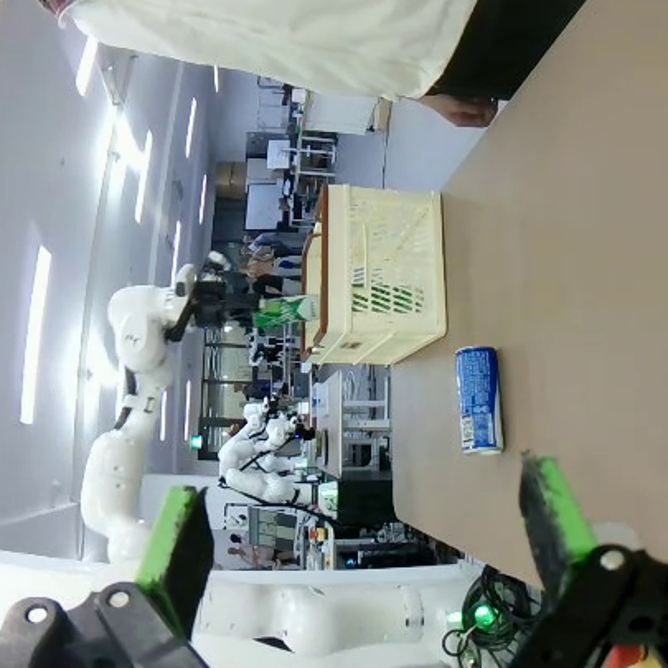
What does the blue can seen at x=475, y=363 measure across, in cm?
around 5.1 cm
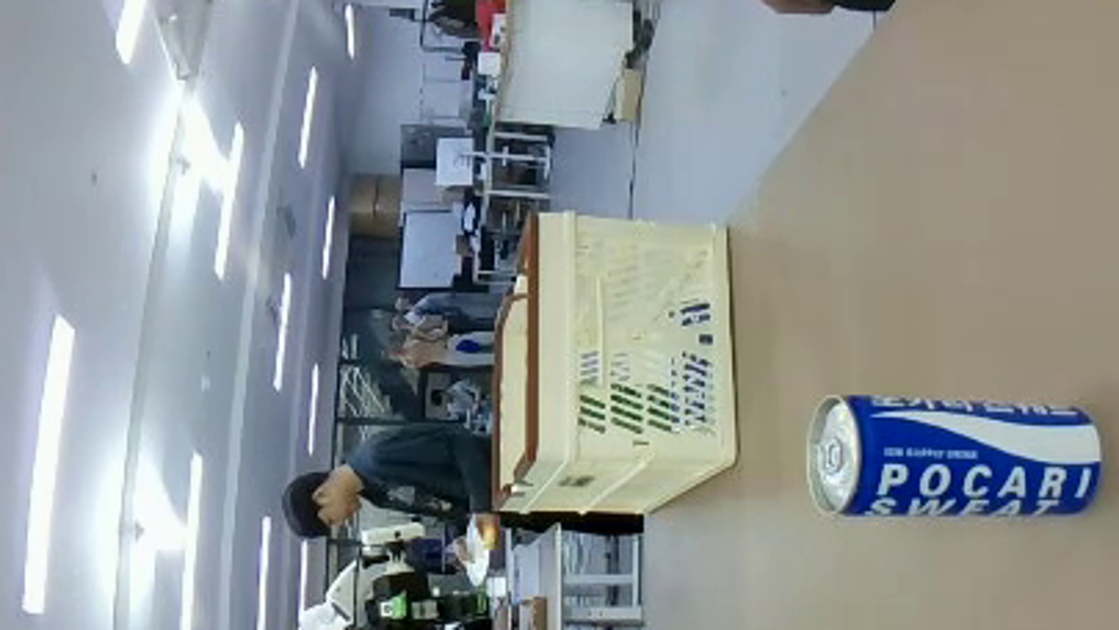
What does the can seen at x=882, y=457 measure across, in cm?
around 5.0 cm
